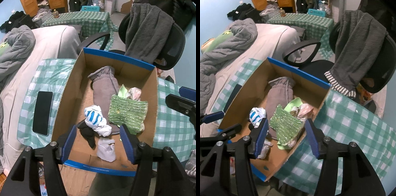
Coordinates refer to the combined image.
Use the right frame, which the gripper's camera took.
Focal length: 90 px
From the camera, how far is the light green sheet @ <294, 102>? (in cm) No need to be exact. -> Depth: 31 centimeters.
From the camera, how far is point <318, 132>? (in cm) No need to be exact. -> Depth: 10 centimeters.
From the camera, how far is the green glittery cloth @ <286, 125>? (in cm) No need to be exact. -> Depth: 24 centimeters.
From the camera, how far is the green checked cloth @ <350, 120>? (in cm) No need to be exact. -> Depth: 30 centimeters.
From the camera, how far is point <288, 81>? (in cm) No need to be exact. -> Depth: 31 centimeters.
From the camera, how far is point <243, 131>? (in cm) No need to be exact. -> Depth: 32 centimeters.
